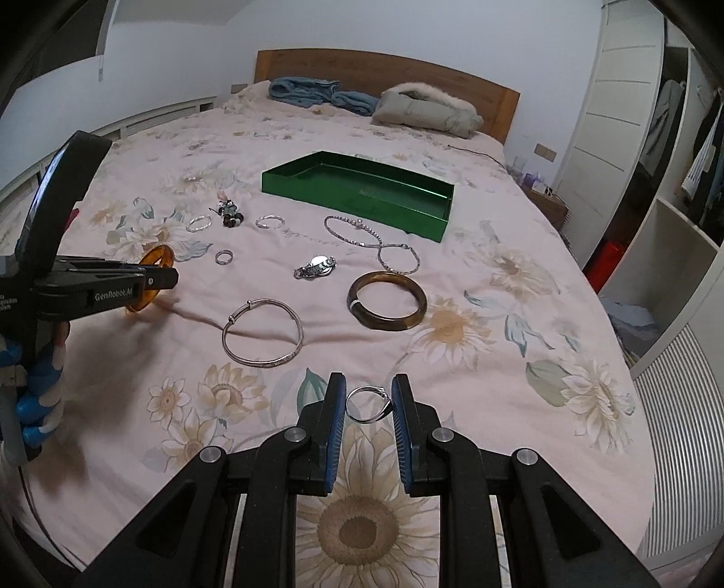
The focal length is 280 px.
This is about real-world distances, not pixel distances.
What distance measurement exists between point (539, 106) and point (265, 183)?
76.32 inches

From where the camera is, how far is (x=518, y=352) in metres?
0.245

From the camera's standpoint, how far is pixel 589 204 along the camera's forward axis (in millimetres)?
1138

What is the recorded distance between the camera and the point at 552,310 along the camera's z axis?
309 millimetres

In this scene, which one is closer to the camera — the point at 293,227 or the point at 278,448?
the point at 278,448

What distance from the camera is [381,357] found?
0.224 meters

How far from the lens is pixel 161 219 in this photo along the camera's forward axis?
12.16 inches

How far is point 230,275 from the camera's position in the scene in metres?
0.261

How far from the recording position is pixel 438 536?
0.131 metres

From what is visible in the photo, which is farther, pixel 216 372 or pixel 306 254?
pixel 306 254

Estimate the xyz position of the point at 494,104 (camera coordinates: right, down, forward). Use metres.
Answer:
(0.816, -1.316, 1.307)

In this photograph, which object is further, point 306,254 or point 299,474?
point 306,254

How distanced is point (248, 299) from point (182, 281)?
0.265ft

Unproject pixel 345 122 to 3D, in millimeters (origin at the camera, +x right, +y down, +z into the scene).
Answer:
(-107, -906, 1144)

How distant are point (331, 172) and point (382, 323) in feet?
1.372

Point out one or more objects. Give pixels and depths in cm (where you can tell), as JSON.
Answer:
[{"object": "small silver ring", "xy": [368, 404]}, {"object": "watch", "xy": [316, 267], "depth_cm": 29.2}]

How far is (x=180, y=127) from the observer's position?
0.888 meters

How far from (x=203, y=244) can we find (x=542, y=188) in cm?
180.5
